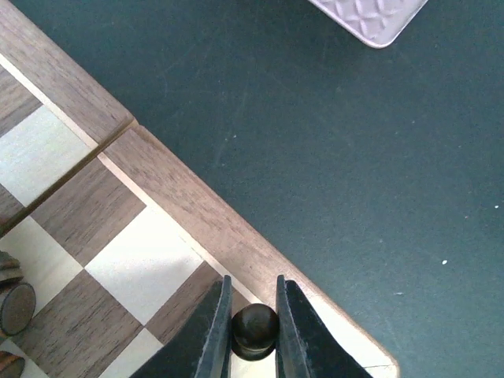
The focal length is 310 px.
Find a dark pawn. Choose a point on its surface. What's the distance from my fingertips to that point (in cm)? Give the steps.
Where the fingertips would meet: pixel (255, 297), depth ≈ 9.6 cm
Dark pawn: pixel (256, 324), depth ≈ 7.2 cm
Forward = object depth − fingertip depth = 7.2 − 9.6 = -2.4 cm
Right of the fingertips ≈ 0.0 cm
Down from the fingertips ≈ -0.2 cm
Total distance = √(forward² + right² + down²) = √((-2.4)² + 0.0² + (-0.2)²) = 2.4 cm
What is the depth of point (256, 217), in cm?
14.6
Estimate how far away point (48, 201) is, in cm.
11.2
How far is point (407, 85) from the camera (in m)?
0.174
